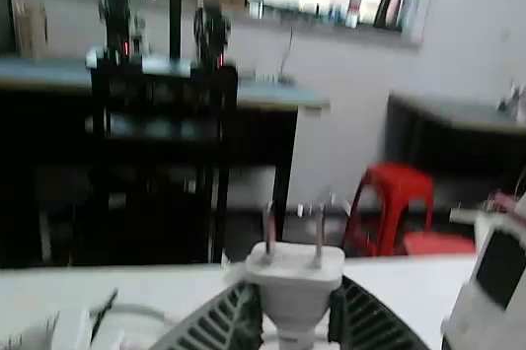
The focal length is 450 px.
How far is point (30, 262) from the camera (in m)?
1.46
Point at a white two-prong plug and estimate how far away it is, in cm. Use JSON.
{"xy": [296, 288], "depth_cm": 12.0}
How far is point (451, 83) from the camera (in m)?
2.00
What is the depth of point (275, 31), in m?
1.77
